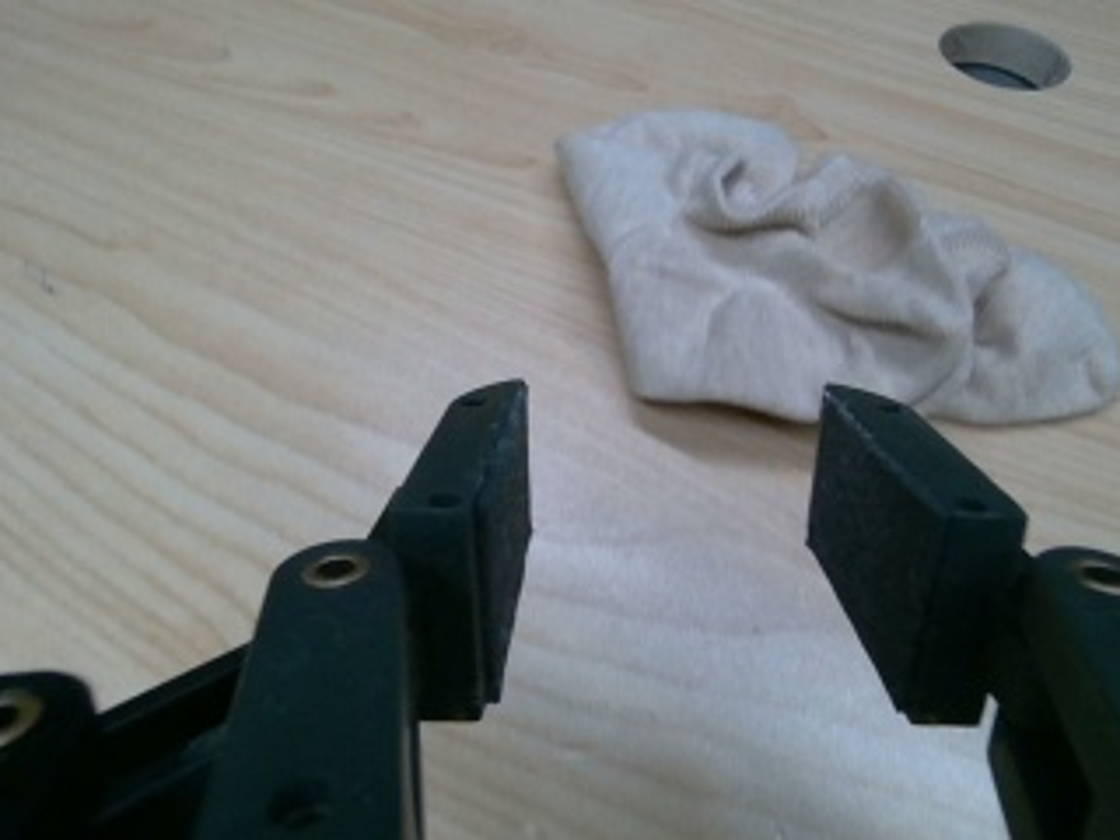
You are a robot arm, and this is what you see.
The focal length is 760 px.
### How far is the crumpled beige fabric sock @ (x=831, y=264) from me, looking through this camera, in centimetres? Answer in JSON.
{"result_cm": 18.1}

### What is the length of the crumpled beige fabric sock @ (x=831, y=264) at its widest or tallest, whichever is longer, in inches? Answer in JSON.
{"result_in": 5.4}

